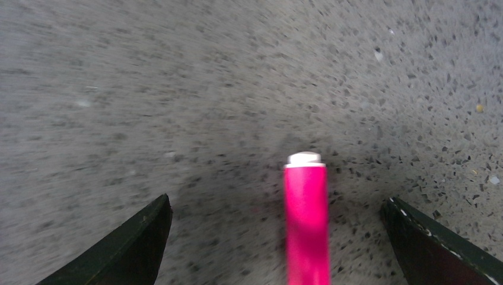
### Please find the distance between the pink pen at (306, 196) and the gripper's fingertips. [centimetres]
1.4

